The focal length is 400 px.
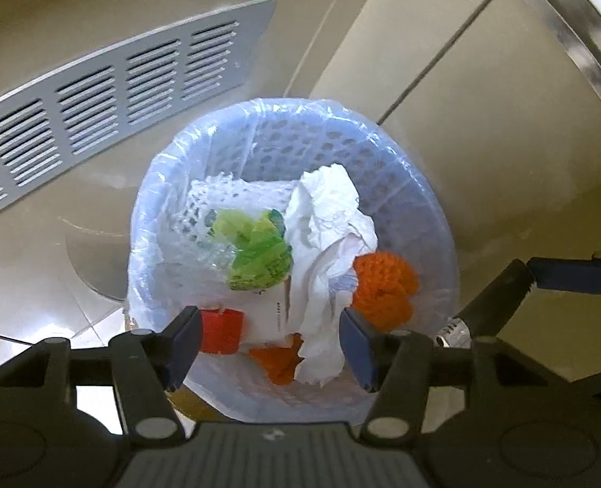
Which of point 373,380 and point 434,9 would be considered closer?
point 373,380

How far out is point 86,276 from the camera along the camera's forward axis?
13.95 inches

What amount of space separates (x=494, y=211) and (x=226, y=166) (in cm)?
22.0

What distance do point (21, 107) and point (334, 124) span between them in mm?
239

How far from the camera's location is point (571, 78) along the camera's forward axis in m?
0.184

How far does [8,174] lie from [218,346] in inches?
6.71

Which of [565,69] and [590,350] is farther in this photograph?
[590,350]

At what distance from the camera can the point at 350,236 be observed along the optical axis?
0.252m

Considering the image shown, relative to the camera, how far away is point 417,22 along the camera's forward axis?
245 mm

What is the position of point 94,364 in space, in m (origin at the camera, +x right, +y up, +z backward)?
(-0.051, -0.031, -0.086)

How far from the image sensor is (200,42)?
18.8 centimetres

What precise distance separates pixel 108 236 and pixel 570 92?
37.3 cm

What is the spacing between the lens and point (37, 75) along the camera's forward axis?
12.7 centimetres

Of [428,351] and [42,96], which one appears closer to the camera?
[428,351]

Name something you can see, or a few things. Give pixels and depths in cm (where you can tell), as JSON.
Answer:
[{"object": "green crinkled wrapper", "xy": [257, 255], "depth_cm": 24.3}, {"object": "clear plastic bag", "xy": [421, 223]}, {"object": "crumpled white paper tissue", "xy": [331, 223], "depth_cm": 25.1}, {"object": "orange mesh scrubber", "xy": [384, 286]}]

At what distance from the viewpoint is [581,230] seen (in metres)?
0.232

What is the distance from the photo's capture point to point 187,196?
0.272m

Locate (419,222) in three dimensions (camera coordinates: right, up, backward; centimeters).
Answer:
(10.3, 1.8, -33.1)
